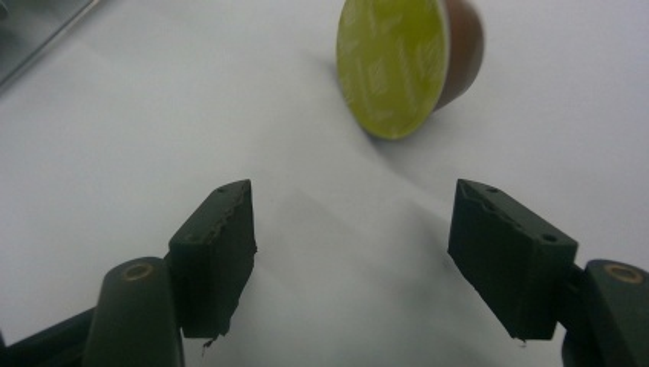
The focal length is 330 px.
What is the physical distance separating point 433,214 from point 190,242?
8.6cm

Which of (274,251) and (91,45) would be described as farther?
(91,45)

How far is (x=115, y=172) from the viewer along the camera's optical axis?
0.400 feet

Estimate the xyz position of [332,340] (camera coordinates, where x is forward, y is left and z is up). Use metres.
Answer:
(0.104, -0.003, -0.049)

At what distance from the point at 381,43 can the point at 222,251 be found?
0.264ft

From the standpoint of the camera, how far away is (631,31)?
150mm

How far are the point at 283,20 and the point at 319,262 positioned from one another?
0.11 m

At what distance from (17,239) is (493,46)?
19.9 centimetres

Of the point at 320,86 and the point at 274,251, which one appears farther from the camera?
the point at 320,86

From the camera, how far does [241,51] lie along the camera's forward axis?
0.14 m

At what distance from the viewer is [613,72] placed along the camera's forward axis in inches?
5.60

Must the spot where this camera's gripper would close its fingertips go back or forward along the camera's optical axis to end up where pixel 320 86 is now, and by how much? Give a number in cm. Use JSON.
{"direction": "forward", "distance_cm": 2.5}

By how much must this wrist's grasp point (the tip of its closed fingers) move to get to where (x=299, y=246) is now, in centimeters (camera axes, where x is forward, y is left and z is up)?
(0.2, 1.7, -1.5)

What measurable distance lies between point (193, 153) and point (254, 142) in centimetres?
2.3

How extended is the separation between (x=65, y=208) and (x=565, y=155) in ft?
0.62

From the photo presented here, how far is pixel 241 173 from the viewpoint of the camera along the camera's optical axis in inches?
4.86

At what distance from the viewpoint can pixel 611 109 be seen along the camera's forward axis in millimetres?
137

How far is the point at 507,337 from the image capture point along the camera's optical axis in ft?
0.35

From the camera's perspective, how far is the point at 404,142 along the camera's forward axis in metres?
0.13

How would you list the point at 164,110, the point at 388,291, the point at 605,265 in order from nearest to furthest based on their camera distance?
the point at 605,265, the point at 388,291, the point at 164,110

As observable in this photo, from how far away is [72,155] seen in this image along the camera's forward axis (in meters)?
0.12

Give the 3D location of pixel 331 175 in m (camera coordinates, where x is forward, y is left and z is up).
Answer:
(0.124, -0.003, 0.003)

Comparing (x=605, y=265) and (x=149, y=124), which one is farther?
(x=149, y=124)

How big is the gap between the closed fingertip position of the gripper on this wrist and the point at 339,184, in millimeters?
13

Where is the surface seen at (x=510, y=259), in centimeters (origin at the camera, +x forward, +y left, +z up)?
(7.0, -4.0, -1.6)

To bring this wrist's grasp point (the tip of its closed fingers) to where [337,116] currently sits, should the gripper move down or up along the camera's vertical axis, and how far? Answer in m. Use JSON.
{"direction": "up", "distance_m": 0.033}

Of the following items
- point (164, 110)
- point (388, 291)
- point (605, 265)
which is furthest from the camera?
point (164, 110)
